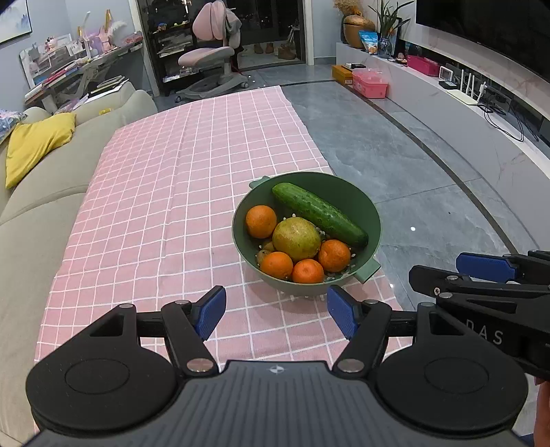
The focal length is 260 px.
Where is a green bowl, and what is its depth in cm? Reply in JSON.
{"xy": [373, 213], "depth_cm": 34.0}
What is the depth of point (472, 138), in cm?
107.8
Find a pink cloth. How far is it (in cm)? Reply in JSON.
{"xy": [193, 179], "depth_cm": 54.6}
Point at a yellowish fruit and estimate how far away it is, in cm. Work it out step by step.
Position in the image: (296, 240)
Edge pixels: (277, 225), (317, 252)
Span in pixels = √((317 - 277)² + (252 - 225)²) = 48 px
Actual span ≈ 6.8 cm
Distance = focal length · actual span / span in pixels = 260 · 6.8 / 48 = 36.8 cm
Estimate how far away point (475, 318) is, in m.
0.077
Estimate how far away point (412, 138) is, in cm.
133.6
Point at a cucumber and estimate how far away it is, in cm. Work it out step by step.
Position in the image: (320, 214)
Edge pixels: (314, 224), (328, 203)
Span in pixels = √((328 - 314)² + (224 - 203)²) = 25 px
Actual span ≈ 3.7 cm
Distance = focal length · actual span / span in pixels = 260 · 3.7 / 25 = 38.5 cm
